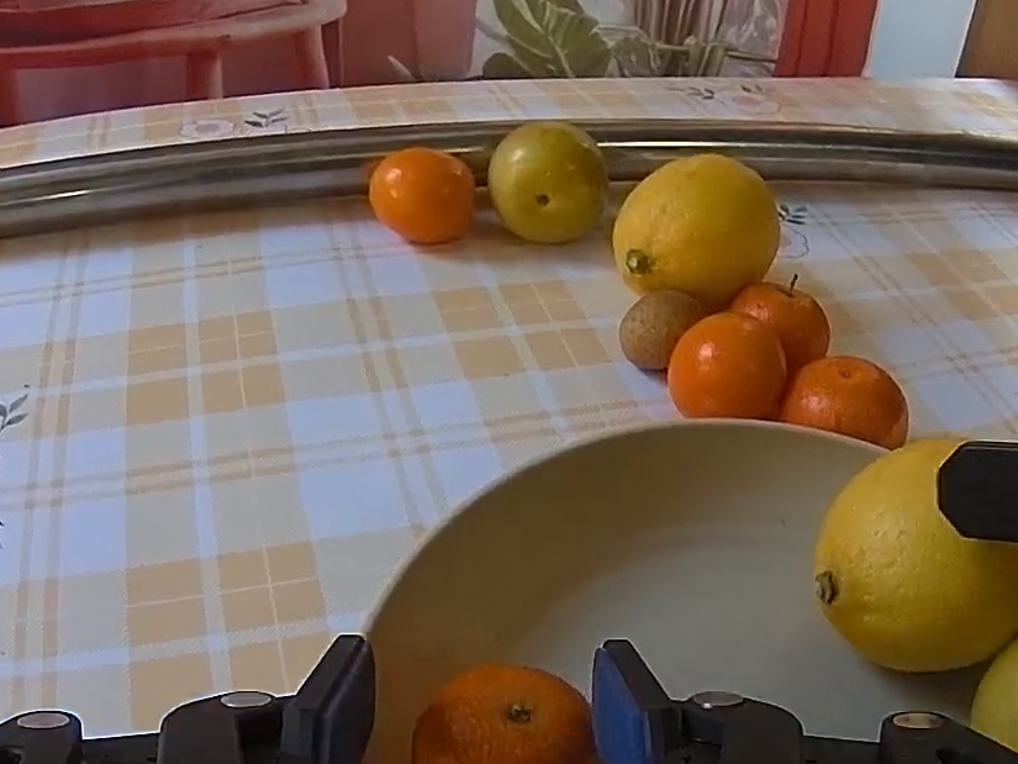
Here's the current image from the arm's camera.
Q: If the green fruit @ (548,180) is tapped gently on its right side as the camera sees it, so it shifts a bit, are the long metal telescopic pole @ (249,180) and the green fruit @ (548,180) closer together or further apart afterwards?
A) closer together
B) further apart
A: A
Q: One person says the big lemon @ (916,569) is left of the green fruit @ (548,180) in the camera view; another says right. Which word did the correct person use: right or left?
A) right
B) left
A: A
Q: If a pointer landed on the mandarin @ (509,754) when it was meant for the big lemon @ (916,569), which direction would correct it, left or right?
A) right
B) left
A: A
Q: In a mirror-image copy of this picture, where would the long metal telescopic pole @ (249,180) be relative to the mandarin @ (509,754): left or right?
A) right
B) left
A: A
